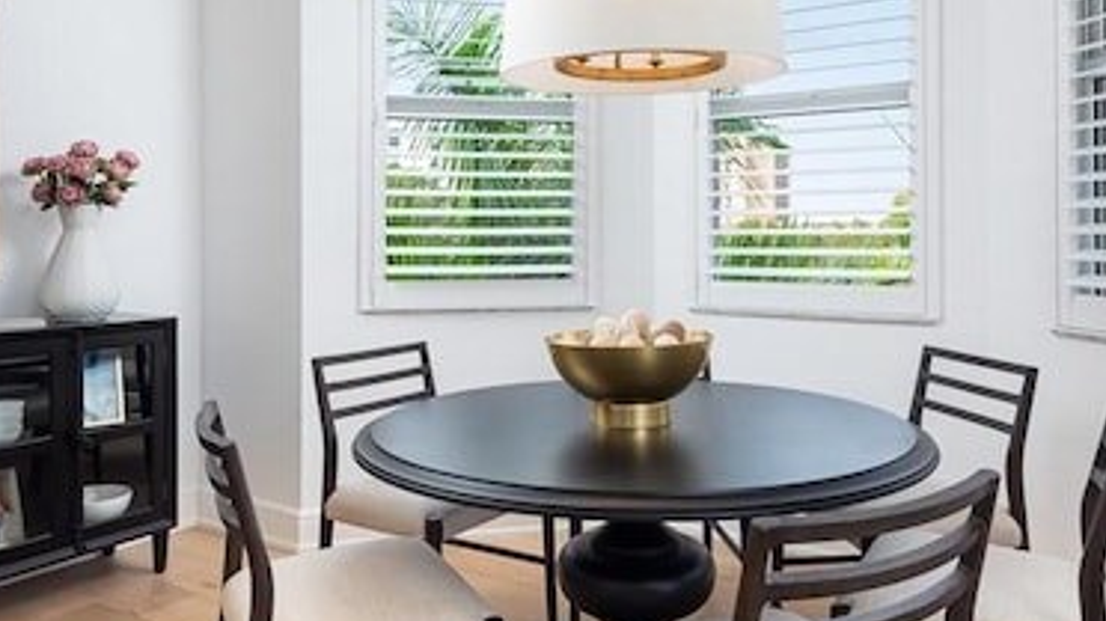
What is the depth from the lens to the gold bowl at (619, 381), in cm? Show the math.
Edges: (547, 350), (709, 352)
Actual span across the view ≈ 34.2 cm
Span in pixels = √((709 - 547)² + (352 - 350)²) = 162 px
Focal length ≈ 920 px
Depth = focal length × actual span / span in pixels = 920 × 34.2 / 162 = 194.2 cm
